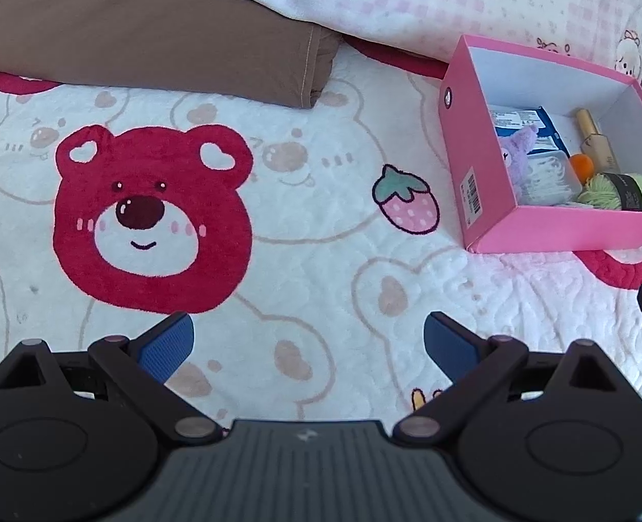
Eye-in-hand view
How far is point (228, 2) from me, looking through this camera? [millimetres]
Its depth is about 336 mm.
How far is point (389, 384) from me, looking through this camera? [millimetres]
Its depth is about 318 mm.
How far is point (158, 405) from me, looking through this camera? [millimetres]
Its depth is about 67 mm.
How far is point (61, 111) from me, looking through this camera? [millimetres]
Its depth is about 387 mm.
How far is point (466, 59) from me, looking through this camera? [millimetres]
Its depth is about 323 mm.
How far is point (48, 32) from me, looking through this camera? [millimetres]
Its depth is about 337 mm.
